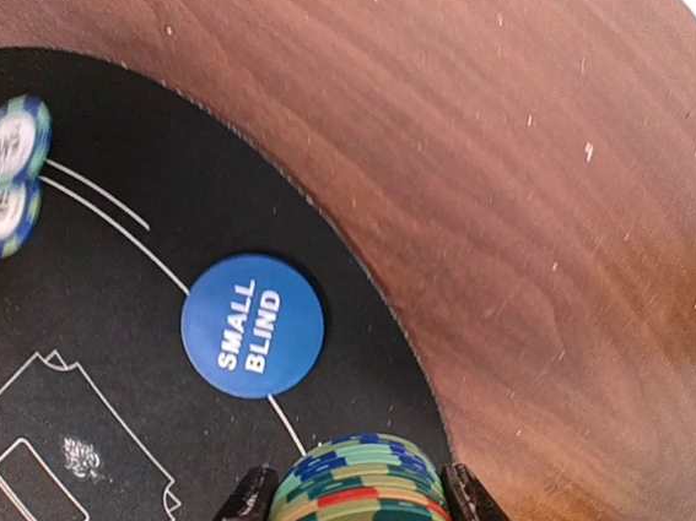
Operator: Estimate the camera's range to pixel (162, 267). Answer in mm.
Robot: 136 millimetres
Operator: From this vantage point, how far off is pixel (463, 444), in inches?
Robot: 5.9 inches
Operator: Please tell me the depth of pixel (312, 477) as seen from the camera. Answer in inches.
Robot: 2.8 inches
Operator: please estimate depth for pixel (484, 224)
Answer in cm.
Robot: 15.1 centimetres
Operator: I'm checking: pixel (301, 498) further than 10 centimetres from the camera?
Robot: no
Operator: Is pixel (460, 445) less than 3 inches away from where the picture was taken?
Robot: no
